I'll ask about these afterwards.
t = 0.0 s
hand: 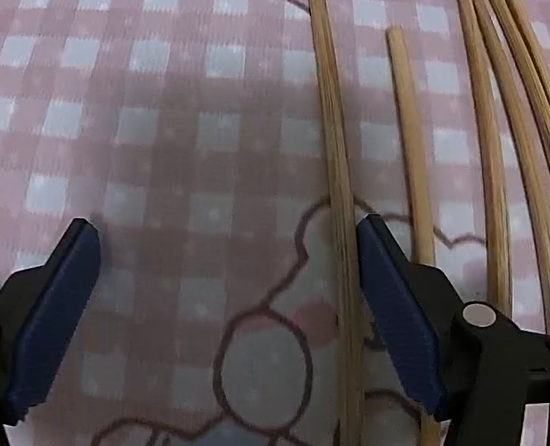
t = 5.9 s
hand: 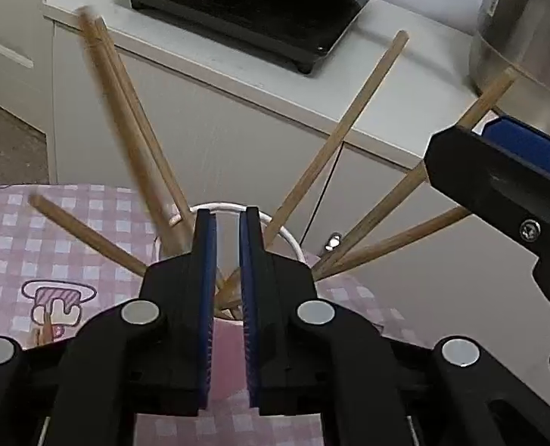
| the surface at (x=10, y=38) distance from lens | 48 inches |
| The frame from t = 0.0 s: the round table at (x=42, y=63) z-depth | 5 inches |
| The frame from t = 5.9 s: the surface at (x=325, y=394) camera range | 3 inches |
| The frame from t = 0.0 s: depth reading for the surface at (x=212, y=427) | 5 inches |
